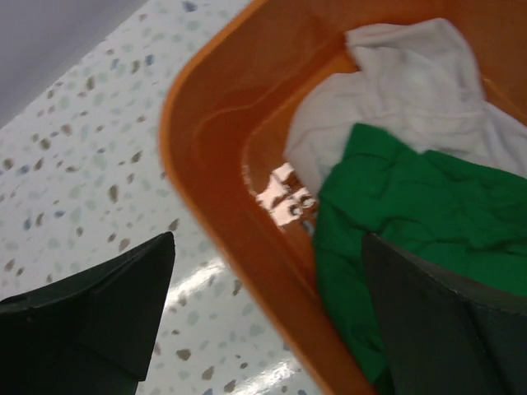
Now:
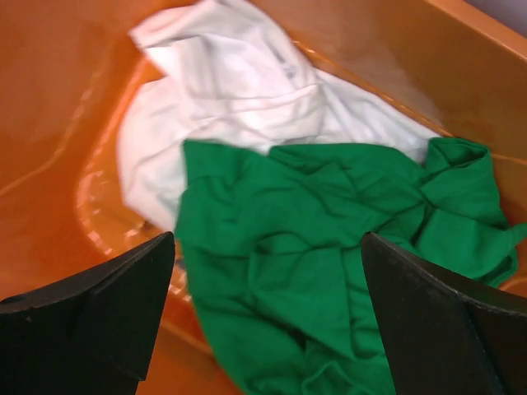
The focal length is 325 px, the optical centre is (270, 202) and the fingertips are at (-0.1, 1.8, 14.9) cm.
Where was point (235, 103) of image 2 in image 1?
[407, 108]
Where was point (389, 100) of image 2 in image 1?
out of view
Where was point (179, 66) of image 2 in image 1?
[377, 65]
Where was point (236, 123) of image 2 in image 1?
[405, 122]
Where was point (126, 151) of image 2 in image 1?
[303, 117]
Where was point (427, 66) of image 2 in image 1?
out of view
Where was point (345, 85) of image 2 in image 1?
[508, 119]
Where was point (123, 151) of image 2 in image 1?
[300, 117]
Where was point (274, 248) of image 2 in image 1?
[402, 232]
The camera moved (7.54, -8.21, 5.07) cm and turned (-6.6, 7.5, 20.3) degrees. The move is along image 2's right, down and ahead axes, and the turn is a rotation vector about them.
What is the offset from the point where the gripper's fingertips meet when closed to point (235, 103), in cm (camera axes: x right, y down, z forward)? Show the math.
Match in image 1: (407, 108)
Lens distortion: small
Without the rotation = (407, 108) rotated by (6.6, -7.5, -20.3) degrees = (318, 36)
Shift in x = 318 - 235 = 83 px
Pixels from centre = 318 - 270 = 48 px
Depth = (focal length × move right - pixels from centre × move ahead) / shift = (325 × 7.54 - 48 × 5.07) / 83 = (2450.5 - 243.36) / 83 = 2207.14 / 83 = 26.6 cm
Right of the camera = (x - centre x) × depth / focal length = (235 - 270) × 26.6 / 325 = -2.9 cm
Down from the camera = (y - centre y) × depth / focal length = (103 - 202) × 26.6 / 325 = -8.1 cm
From the fingertips = (right, down, depth) - fingertips = (-2.9, -8.1, 26.6) - (-0.1, 1.8, 14.9) = (-2.8, -9.9, 11.7) cm
Between the fingers? no
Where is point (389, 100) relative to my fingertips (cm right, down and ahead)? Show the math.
Match in image 1: out of view, so can't triangulate
Depth by eye ≈ 24.3 cm
Right of the camera = (x - centre x) × depth / focal length = (389 - 270) × 24.3 / 325 = 8.9 cm
Down from the camera = (y - centre y) × depth / focal length = (100 - 202) × 24.3 / 325 = -7.6 cm
From the fingertips = (right, down, depth) - fingertips = (8.9, -7.6, 24.3) - (-0.1, 1.8, 14.9) = (9.0, -9.4, 9.4) cm
Between the fingers? no
